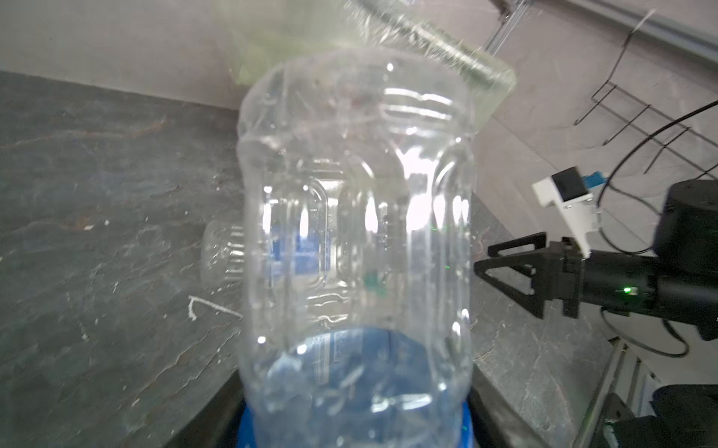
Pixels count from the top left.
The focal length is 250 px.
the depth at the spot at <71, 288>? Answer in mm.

Approx. 227 millimetres

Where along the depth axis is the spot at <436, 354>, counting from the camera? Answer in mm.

Approx. 68 millimetres

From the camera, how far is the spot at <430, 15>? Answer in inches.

Approx. 24.0 inches

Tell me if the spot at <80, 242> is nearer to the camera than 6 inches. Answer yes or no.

No

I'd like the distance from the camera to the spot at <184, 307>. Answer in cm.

Approx. 25.6 centimetres

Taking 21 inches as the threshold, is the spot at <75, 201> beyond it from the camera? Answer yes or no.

No

